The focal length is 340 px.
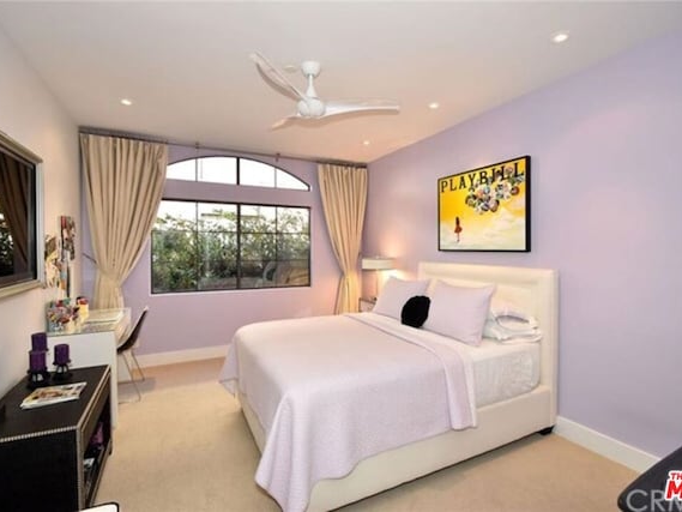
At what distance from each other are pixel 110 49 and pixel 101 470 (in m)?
2.73

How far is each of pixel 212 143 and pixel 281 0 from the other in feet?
9.13

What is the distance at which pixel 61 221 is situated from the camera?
3000mm

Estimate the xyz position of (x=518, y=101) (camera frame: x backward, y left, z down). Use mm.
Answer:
(-2984, -1535, -1338)

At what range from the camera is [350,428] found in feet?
6.01

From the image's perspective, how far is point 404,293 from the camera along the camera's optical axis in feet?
11.4

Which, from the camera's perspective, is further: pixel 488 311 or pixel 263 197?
pixel 263 197

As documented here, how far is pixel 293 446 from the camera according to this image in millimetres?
1703

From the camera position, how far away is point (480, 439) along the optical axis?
233 cm

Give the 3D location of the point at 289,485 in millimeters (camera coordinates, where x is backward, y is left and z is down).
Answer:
(-1670, 251, 1115)

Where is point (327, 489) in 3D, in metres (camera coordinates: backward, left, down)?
(-1.83, 0.07, 1.24)

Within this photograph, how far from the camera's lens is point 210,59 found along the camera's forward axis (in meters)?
2.39

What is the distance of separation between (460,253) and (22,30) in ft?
12.3

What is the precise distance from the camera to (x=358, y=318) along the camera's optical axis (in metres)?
3.43

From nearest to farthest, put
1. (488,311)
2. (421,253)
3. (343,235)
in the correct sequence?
(488,311)
(421,253)
(343,235)

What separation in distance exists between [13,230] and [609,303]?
382 centimetres

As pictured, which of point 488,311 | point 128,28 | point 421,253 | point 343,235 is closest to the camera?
point 128,28

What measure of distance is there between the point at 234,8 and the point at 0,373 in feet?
8.06

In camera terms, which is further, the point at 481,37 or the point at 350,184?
the point at 350,184

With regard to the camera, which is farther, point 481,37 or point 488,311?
point 488,311

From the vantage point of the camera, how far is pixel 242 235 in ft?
15.7

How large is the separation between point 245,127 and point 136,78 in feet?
3.93

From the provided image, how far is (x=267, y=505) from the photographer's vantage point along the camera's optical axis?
196 cm
